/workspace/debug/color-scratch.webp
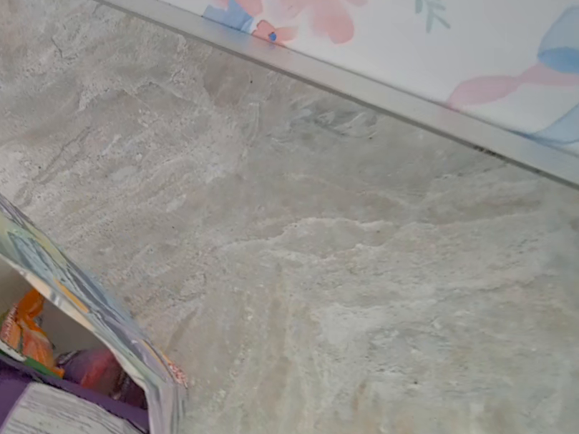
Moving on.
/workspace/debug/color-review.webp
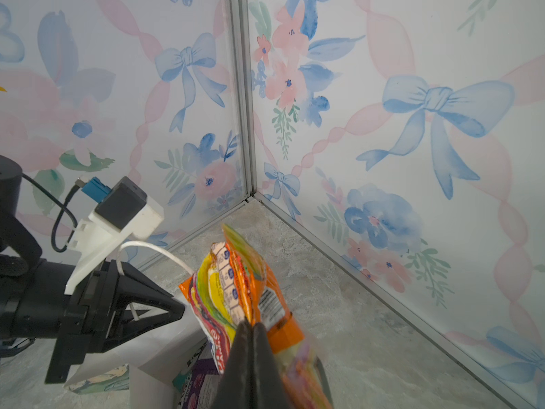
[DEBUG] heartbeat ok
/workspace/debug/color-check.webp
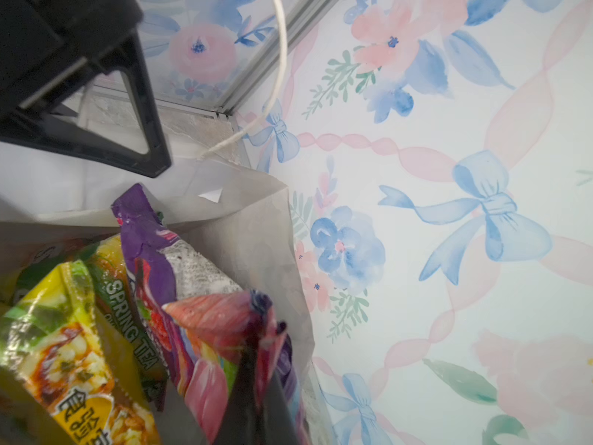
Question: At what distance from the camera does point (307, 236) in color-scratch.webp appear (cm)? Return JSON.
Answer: {"answer_cm": 41.5}

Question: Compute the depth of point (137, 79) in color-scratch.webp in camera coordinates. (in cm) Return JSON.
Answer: {"answer_cm": 45.8}

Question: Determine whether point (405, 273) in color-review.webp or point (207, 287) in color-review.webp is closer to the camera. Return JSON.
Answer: {"answer": "point (207, 287) in color-review.webp"}

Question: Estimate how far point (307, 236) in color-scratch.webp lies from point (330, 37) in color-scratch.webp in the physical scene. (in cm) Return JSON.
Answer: {"answer_cm": 17.7}

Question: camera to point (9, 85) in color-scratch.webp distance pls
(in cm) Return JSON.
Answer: {"answer_cm": 44.1}

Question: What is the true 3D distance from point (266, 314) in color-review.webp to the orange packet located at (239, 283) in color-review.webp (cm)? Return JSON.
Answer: {"answer_cm": 1.6}

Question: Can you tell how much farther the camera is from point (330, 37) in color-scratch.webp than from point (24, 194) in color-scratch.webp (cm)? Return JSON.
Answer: {"answer_cm": 9.0}

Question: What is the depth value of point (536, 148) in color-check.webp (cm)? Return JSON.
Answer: {"answer_cm": 35.3}

